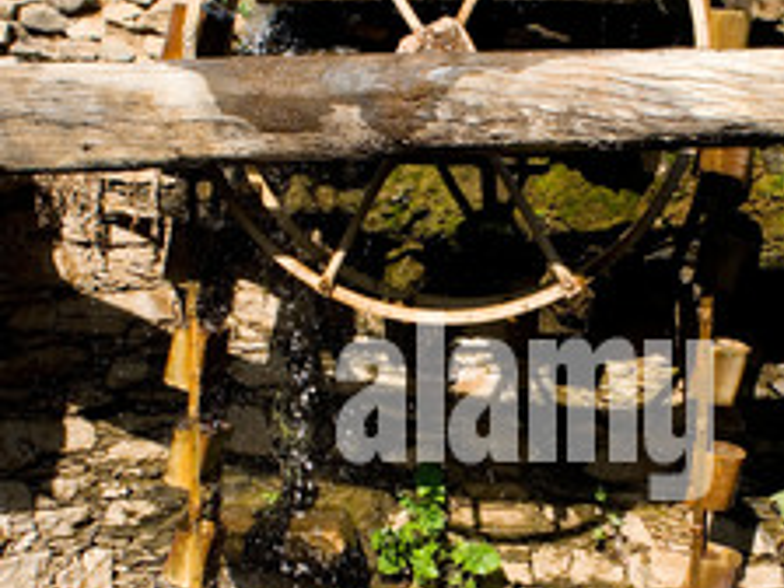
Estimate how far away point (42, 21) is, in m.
5.262
